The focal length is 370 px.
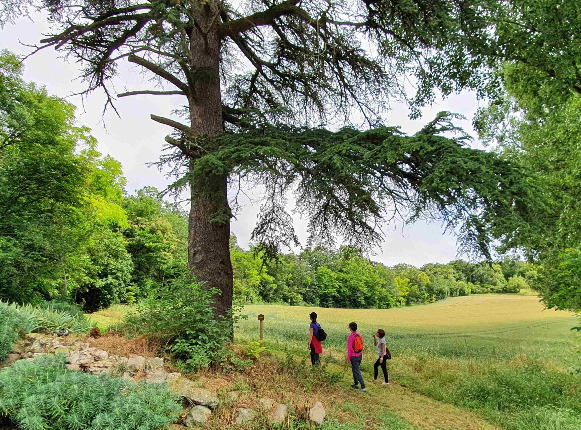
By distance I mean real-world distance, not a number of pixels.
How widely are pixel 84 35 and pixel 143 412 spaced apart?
781 cm

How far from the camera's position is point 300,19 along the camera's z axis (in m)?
9.20

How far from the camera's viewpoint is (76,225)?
13162 mm

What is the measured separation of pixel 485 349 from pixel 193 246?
45.7ft

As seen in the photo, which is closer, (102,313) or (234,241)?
(102,313)

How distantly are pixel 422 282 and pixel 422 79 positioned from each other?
6290 centimetres

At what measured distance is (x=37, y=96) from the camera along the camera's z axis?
13.5m

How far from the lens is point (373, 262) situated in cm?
884

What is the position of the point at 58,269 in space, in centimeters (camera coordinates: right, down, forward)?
(-781, 184, 1190)

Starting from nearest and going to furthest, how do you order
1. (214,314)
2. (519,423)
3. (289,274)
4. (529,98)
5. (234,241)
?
(519,423) → (214,314) → (529,98) → (234,241) → (289,274)

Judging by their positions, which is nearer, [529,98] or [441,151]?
[441,151]

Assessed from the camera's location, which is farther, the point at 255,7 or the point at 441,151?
the point at 255,7

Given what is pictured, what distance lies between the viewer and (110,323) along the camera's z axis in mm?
11184

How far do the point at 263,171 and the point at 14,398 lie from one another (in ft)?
15.8

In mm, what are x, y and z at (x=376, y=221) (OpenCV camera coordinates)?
(1827, 145, 8116)

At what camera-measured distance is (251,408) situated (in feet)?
16.3

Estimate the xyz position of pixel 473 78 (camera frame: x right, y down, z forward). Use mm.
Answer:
(3745, -2814, 8038)

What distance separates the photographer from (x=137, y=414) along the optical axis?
13.2 feet

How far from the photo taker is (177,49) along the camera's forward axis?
7542 millimetres

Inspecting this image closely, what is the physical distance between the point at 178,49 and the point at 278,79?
391 centimetres

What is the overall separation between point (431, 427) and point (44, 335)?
671 cm

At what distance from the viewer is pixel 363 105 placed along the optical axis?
409 inches

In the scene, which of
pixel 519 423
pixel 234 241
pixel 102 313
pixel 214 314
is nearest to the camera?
pixel 519 423
